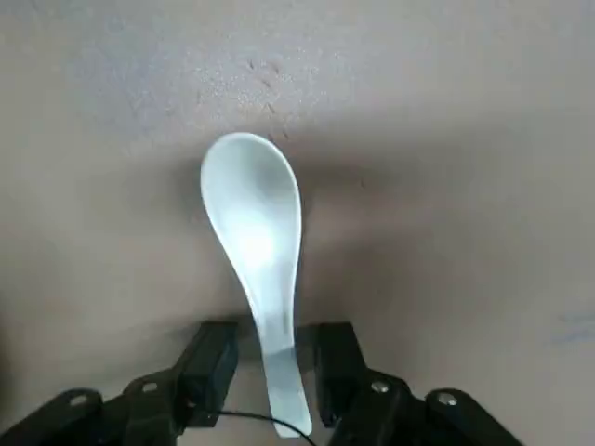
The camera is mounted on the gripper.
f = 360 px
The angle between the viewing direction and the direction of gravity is 15 deg.
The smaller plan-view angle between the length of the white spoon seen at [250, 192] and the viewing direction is 18 deg.
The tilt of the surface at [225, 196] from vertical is 86 deg.
